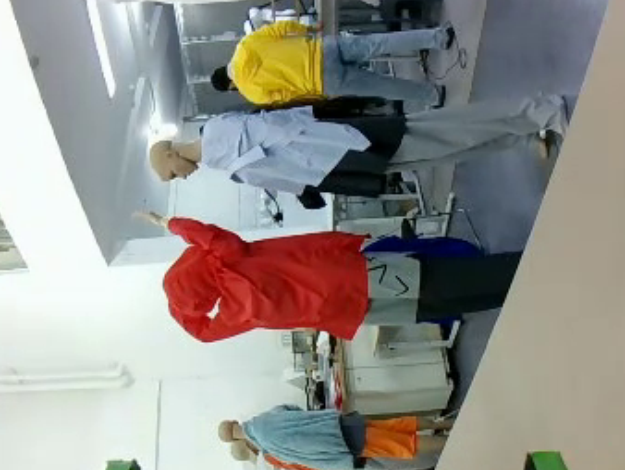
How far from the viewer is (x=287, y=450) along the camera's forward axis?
4.59m

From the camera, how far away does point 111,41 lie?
398.6 cm

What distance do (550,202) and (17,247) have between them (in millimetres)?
4106

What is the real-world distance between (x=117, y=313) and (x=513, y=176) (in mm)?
3222

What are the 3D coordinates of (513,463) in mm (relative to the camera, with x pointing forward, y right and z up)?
(781, 252, -285)

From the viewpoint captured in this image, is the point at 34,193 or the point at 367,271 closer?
the point at 367,271

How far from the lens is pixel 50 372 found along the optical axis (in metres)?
5.40

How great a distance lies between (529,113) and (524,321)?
6.109 feet

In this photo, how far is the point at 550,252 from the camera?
664 millimetres

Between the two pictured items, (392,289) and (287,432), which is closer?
(392,289)

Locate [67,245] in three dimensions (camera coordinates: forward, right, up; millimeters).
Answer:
(4076, -1558, -45)

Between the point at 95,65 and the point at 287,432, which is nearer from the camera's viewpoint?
the point at 95,65

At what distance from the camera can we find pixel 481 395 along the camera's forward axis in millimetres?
930

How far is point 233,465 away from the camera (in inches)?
226.02

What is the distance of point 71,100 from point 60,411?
10.110 ft

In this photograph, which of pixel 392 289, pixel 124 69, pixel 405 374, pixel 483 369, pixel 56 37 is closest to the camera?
pixel 483 369

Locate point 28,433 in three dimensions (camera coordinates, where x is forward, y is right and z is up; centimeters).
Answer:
(518.2, -243.7, -164.2)

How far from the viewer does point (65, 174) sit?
3.66m

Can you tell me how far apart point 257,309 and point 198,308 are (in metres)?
0.27

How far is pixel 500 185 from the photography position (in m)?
3.41

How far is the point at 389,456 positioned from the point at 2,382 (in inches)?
131.01

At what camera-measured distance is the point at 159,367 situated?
5.94m

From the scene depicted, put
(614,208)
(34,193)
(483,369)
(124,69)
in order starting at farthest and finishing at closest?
1. (124,69)
2. (34,193)
3. (483,369)
4. (614,208)
